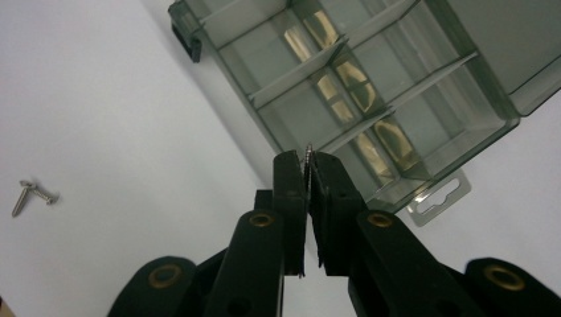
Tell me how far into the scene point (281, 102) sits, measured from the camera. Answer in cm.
That's 19.6 centimeters.
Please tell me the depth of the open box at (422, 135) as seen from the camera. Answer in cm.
20.2 centimeters, roughly.
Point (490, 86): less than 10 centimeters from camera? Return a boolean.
false
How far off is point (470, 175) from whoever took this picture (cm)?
Its depth is about 20.7 centimeters.
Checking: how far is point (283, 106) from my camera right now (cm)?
Approximately 19.6 centimeters.
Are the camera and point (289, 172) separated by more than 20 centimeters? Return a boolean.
false
